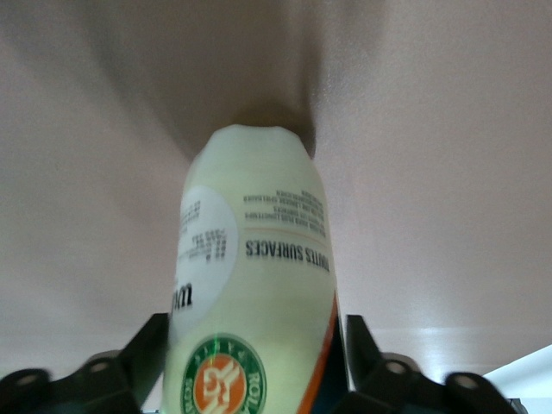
How far is the can from me, looking through this camera, in cm? Just the number.

12.2

